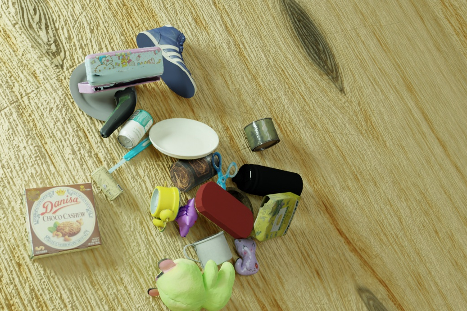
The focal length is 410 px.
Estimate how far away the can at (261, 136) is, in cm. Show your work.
Opposite edges: (247, 140), (275, 129)
Physical span parallel to the image plane ≈ 9.3 cm
Span in pixels = √((275 - 247)² + (140 - 129)²) = 30 px
Distance = focal length × physical span / span in pixels = 410 × 9.3 / 30 = 127.1 cm
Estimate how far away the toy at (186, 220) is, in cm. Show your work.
Opposite edges: (193, 198), (182, 237)
Physical span parallel to the image plane ≈ 9.8 cm
Span in pixels = √((193 - 182)² + (237 - 198)²) = 41 px
Distance = focal length × physical span / span in pixels = 410 × 9.8 / 41 = 98.0 cm
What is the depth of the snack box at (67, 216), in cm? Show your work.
Opposite edges: (27, 228), (97, 221)
Physical span parallel to the image plane ≈ 15.1 cm
Span in pixels = √((97 - 27)² + (228 - 221)²) = 70 px
Distance = focal length × physical span / span in pixels = 410 × 15.1 / 70 = 88.4 cm
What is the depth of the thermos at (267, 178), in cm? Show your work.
Opposite edges: (232, 178), (302, 192)
Physical span parallel to the image plane ≈ 20.3 cm
Span in pixels = √((302 - 232)² + (192 - 178)²) = 71 px
Distance = focal length × physical span / span in pixels = 410 × 20.3 / 71 = 117.2 cm
